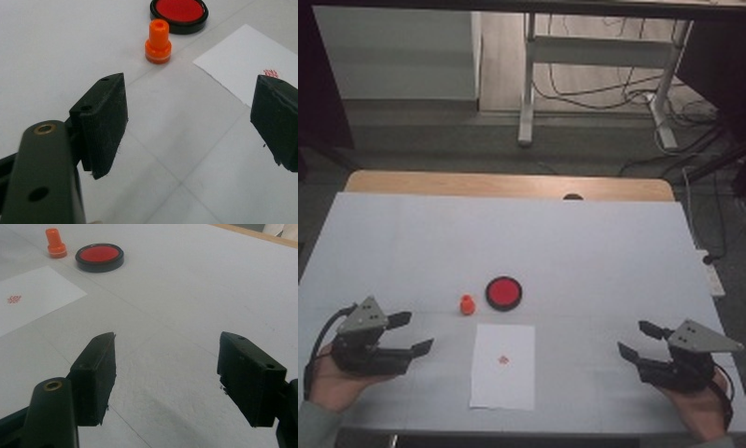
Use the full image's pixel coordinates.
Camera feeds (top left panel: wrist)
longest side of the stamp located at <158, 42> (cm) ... 4.1
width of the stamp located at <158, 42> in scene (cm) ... 2.3
